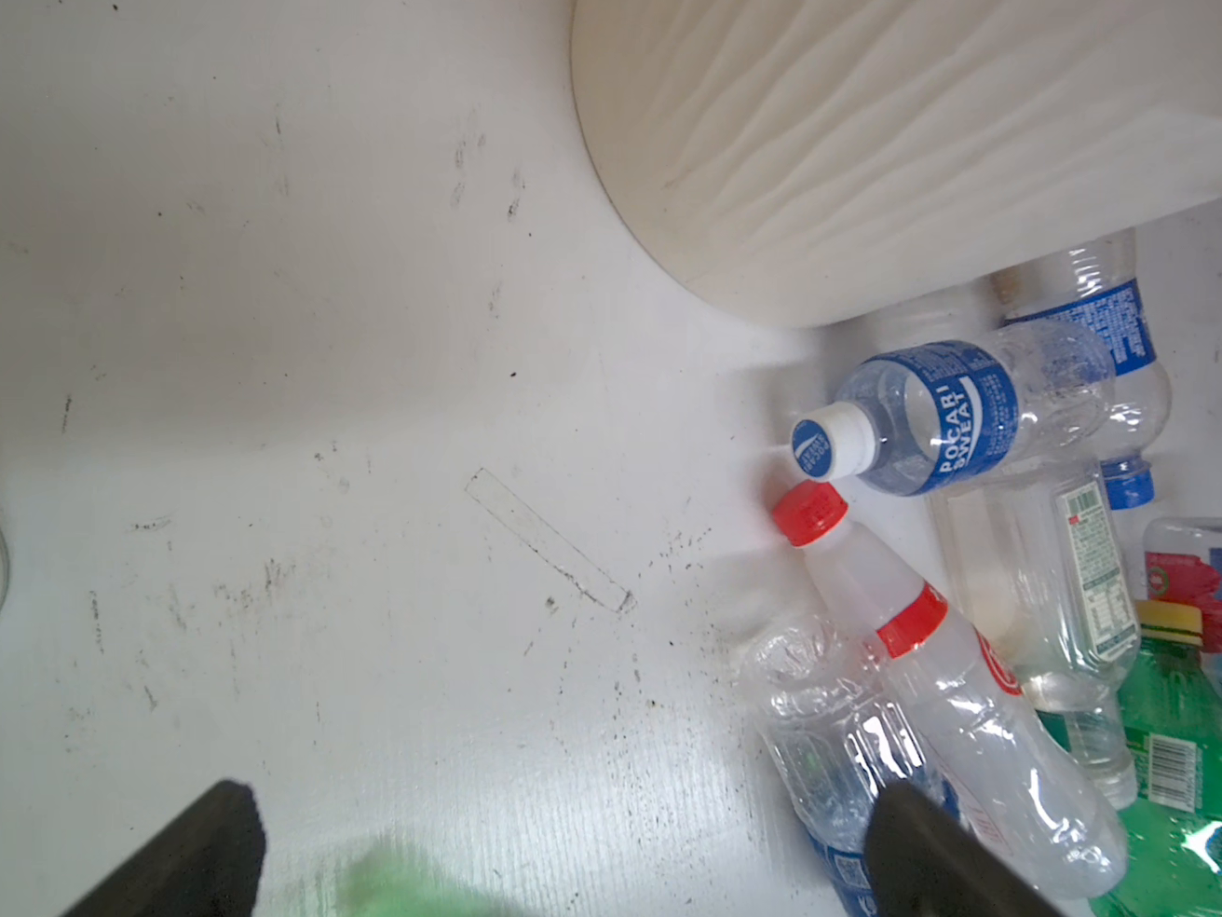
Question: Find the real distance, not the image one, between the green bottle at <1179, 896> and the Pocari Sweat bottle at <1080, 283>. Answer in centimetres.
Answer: 28.6 centimetres

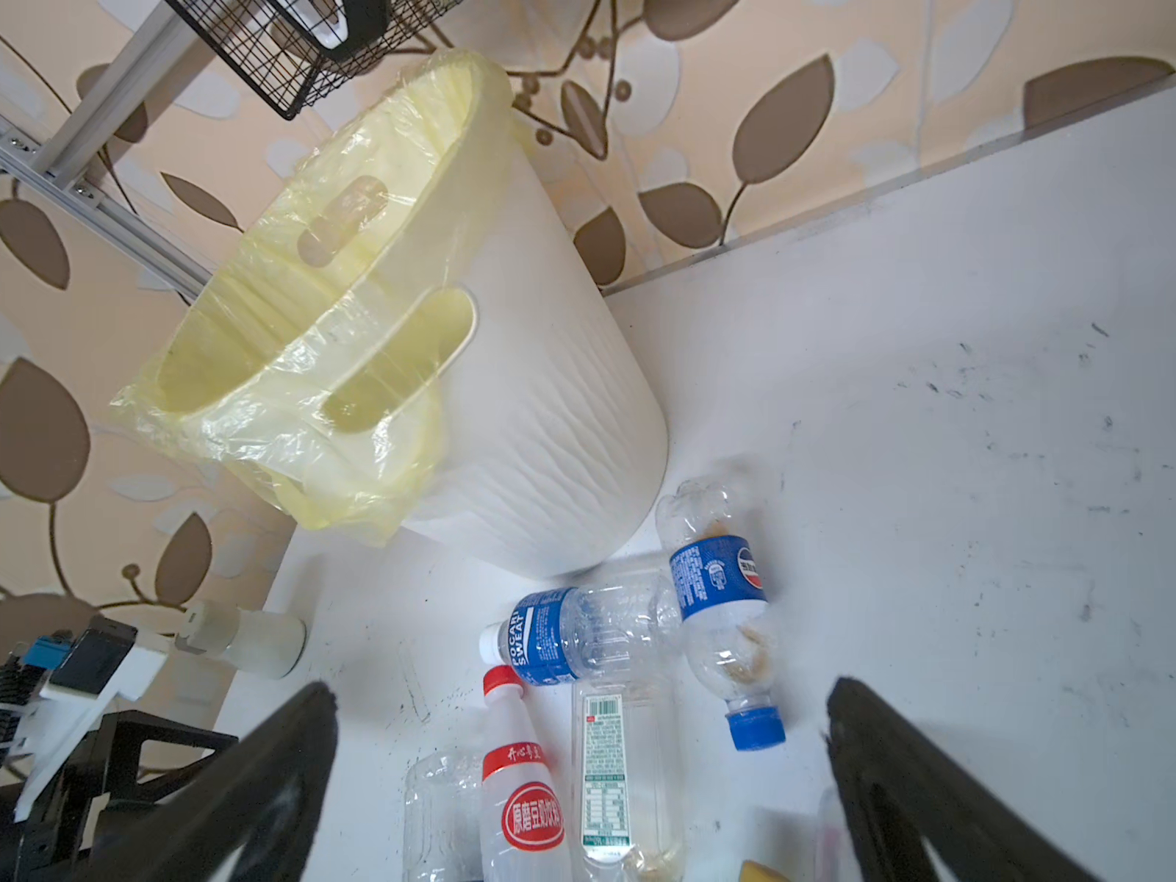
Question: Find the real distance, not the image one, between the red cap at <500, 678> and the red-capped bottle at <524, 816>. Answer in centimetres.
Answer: 9.7 centimetres

